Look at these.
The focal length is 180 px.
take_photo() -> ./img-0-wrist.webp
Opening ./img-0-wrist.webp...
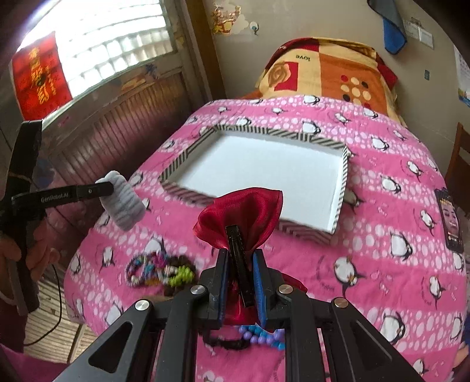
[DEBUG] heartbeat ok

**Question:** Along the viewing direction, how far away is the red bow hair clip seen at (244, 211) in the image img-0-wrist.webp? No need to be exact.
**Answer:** The range from the camera to the red bow hair clip seen at (244, 211) in the image img-0-wrist.webp is 125 mm.

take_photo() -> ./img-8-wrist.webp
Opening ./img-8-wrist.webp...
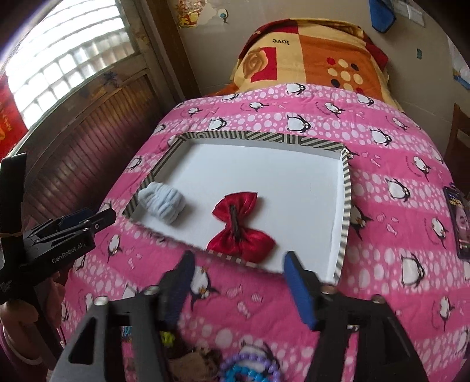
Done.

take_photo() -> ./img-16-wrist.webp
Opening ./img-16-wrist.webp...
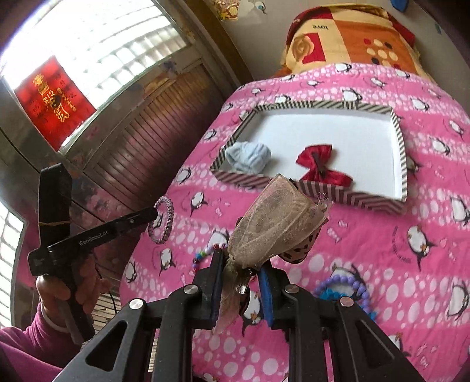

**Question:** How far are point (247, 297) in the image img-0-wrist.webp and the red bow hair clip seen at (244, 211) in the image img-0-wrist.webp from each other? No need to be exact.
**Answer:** Point (247, 297) in the image img-0-wrist.webp and the red bow hair clip seen at (244, 211) in the image img-0-wrist.webp are 57 mm apart.

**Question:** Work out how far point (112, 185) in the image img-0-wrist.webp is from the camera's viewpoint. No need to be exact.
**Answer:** The depth of point (112, 185) in the image img-0-wrist.webp is 196 mm.

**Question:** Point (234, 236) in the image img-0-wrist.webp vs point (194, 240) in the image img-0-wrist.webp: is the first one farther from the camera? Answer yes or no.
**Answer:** no

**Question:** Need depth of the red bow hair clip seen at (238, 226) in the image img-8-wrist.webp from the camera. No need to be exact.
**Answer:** The range from the camera to the red bow hair clip seen at (238, 226) in the image img-8-wrist.webp is 228 mm.

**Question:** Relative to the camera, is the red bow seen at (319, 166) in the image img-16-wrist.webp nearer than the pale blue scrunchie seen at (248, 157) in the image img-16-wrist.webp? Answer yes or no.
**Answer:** yes

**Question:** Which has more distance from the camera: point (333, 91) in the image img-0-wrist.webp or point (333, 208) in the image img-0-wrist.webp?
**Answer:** Out of point (333, 208) in the image img-0-wrist.webp and point (333, 91) in the image img-0-wrist.webp, the one further from the camera is point (333, 91) in the image img-0-wrist.webp.

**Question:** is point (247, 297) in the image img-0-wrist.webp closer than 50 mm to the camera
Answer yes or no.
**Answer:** no

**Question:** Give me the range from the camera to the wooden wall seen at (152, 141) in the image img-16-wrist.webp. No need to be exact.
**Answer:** The z-distance from the camera to the wooden wall seen at (152, 141) in the image img-16-wrist.webp is 505 mm.

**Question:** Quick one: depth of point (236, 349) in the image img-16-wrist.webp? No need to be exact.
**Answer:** Along the camera's viewing axis, point (236, 349) in the image img-16-wrist.webp is 177 mm out.

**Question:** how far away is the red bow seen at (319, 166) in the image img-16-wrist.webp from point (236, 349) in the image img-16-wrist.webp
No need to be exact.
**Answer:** Taking depth into account, point (236, 349) in the image img-16-wrist.webp and the red bow seen at (319, 166) in the image img-16-wrist.webp are 278 mm apart.

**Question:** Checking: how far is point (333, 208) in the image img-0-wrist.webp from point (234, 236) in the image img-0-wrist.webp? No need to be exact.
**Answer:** As the crow flies, point (333, 208) in the image img-0-wrist.webp to point (234, 236) in the image img-0-wrist.webp is 213 mm.

